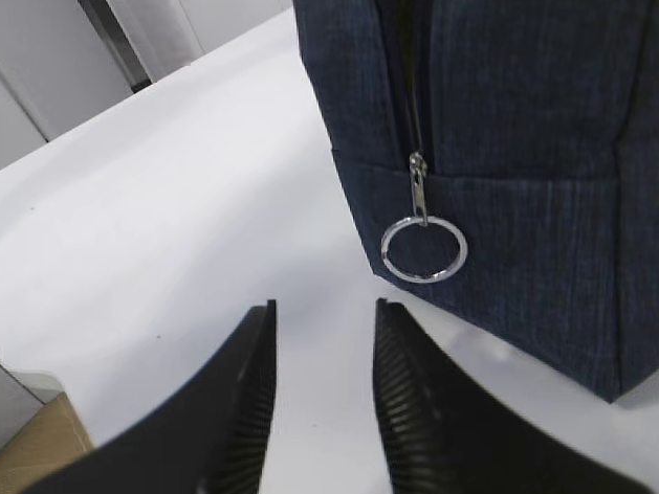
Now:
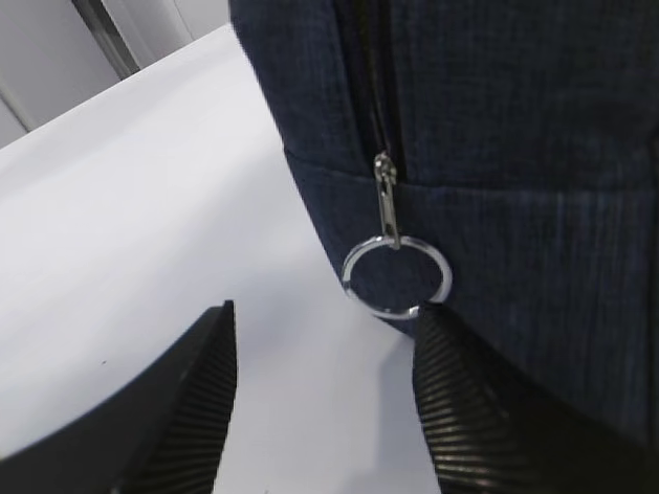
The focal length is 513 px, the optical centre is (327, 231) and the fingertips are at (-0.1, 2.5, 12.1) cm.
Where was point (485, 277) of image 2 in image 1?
[493, 247]
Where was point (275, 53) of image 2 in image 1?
[334, 78]
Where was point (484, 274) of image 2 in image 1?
[492, 245]
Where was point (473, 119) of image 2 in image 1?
[486, 128]
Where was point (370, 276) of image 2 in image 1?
[403, 248]
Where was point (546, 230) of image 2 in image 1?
[539, 210]
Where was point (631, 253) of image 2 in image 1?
[600, 225]
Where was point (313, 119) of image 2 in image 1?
[361, 126]
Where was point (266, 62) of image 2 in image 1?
[326, 84]
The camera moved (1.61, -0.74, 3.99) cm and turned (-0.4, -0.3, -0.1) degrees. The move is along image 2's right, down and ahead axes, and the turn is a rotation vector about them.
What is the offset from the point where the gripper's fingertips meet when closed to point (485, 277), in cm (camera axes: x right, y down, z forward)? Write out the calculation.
Same point in image 1: (493, 247)
Lens distortion: small
With the camera's turn undone = (493, 247) rotated by (0.4, 0.3, 0.1) degrees = (496, 244)
Parallax in y = 244 - 277 = -33 px
Pixels from centre = 244 - 231 = 13 px
Depth = (focal length · move down - pixels from centre · move ahead) / parallax = (513 · (-0.74) - 13 · 3.99) / (-33) = (-379.62 - 51.87) / (-33) = -431.49 / (-33) = 13.1 cm
Right of the camera = (x - centre x) · depth / focal length = (485 - 327) · 13.1 / 513 = 4.0 cm
Down from the camera = (y - centre y) · depth / focal length = (277 - 231) · 13.1 / 513 = 1.2 cm
From the fingertips = (right, down, depth) - fingertips = (4.0, 1.2, 13.1) - (-0.1, 2.5, 12.1) = (4.1, -1.3, 1.0) cm
Between the fingers? maybe
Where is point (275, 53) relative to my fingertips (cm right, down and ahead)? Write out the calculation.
Same point in image 1: (334, 78)
Lens distortion: small
With the camera's turn undone = (334, 78) rotated by (0.4, 0.3, 0.1) degrees = (337, 74)
Parallax in x = 337 - 275 = 62 px
Pixels from centre = 337 - 327 = 10 px
Depth = (focal length · move right - pixels from centre · move ahead) / parallax = (513 · 1.61 - 10 · 3.99) / 62 = (825.93 - 39.9) / 62 = 786.03 / 62 = 12.7 cm
Right of the camera = (x - centre x) · depth / focal length = (275 - 327) · 12.7 / 513 = -1.3 cm
Down from the camera = (y - centre y) · depth / focal length = (53 - 231) · 12.7 / 513 = -4.4 cm
From the fingertips = (right, down, depth) - fingertips = (-1.3, -4.4, 12.7) - (-0.1, 2.5, 12.1) = (-1.2, -6.9, 0.6) cm
Between the fingers? no
